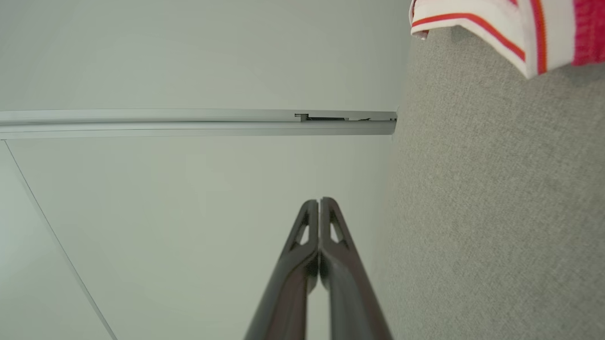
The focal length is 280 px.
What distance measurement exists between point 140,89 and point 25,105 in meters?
0.263

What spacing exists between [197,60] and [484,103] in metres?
0.549

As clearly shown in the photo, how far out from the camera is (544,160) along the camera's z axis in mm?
145

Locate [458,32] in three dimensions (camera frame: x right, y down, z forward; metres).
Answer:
(0.138, -0.121, 0.235)

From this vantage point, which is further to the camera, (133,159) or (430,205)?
(133,159)

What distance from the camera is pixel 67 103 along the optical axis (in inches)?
24.03

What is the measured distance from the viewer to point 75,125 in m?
0.635

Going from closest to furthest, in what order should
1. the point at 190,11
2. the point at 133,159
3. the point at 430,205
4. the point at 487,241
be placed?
the point at 487,241 < the point at 430,205 < the point at 190,11 < the point at 133,159

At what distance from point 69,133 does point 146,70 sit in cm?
24.2

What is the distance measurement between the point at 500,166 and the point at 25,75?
2.780ft

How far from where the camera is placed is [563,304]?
13.2cm

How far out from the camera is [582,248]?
0.123 metres

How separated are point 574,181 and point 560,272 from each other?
0.047 m

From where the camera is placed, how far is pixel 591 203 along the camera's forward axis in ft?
0.388

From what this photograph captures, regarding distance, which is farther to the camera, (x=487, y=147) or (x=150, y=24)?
(x=150, y=24)

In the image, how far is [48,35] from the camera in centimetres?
55.2

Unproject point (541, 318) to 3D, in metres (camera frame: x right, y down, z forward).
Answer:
(0.129, 0.081, 0.145)

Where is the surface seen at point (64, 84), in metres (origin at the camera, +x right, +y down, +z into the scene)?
(-0.507, -0.182, 0.593)

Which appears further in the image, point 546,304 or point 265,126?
point 265,126

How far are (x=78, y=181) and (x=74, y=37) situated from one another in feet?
1.107

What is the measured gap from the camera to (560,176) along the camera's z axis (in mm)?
134

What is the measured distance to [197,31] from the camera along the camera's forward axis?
1.826 feet

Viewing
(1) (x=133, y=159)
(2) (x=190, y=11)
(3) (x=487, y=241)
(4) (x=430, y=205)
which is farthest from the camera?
(1) (x=133, y=159)
